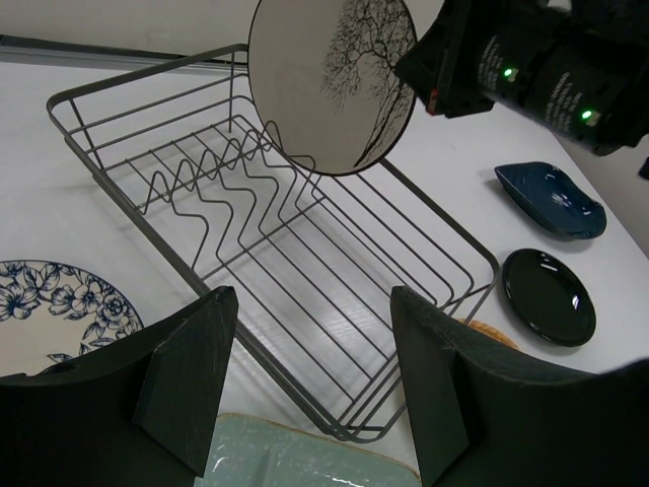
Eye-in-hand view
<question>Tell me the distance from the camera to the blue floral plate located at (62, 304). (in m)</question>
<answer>0.354 meters</answer>
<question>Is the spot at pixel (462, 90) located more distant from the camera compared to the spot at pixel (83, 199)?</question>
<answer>No</answer>
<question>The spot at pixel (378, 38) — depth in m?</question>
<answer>0.354 meters</answer>
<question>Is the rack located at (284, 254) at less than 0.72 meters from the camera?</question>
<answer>Yes</answer>
